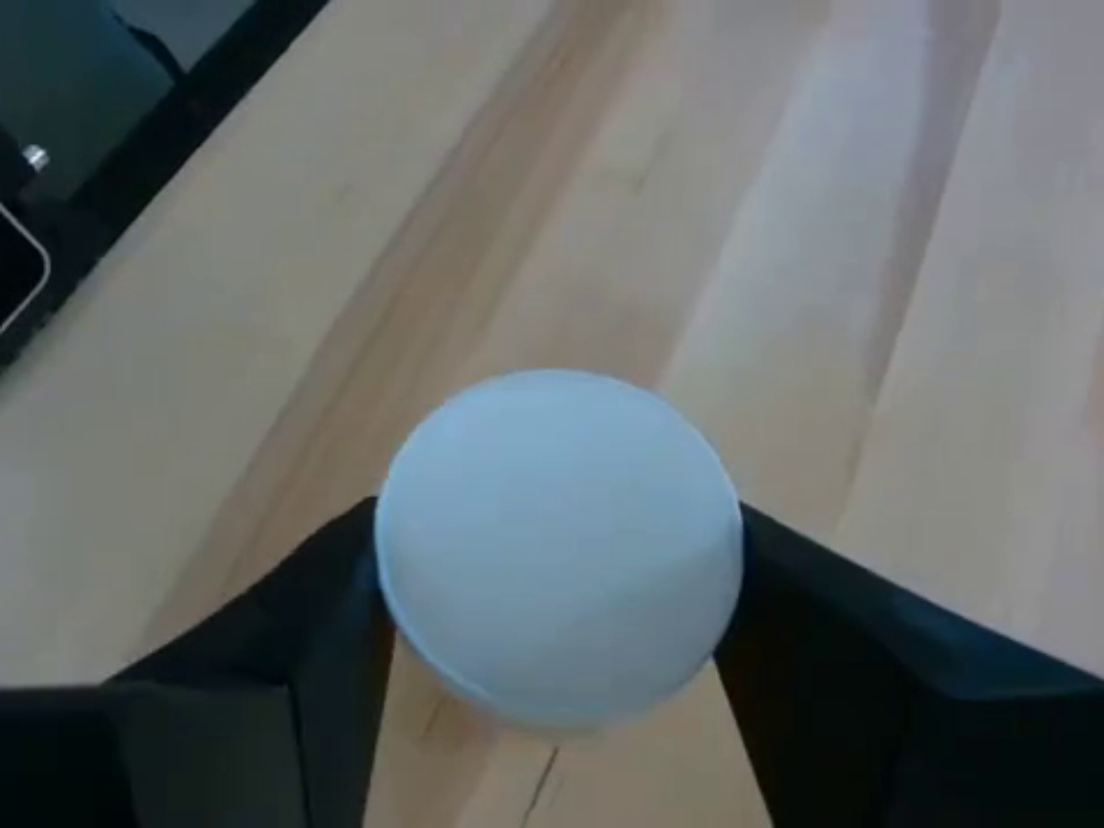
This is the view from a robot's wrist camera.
Side to side, the width of the white cap near (562, 527) is about four centimetres.
